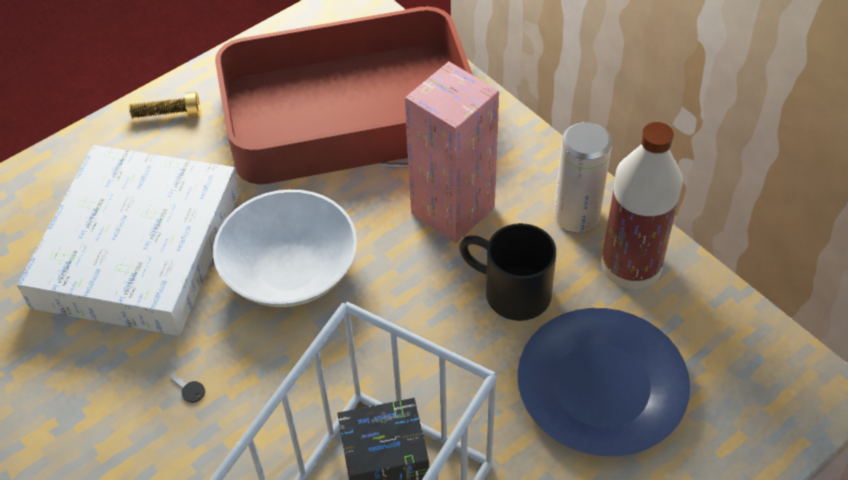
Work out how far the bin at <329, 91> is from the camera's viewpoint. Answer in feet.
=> 4.7
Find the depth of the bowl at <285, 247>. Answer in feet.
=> 4.2
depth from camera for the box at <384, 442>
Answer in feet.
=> 3.3
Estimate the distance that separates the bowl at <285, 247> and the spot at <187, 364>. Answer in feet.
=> 0.6
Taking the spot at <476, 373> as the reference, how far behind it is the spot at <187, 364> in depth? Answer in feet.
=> 0.7
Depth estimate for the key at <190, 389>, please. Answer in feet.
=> 3.9
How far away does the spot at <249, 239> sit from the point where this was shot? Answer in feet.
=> 4.2
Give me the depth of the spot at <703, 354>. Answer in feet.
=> 3.9
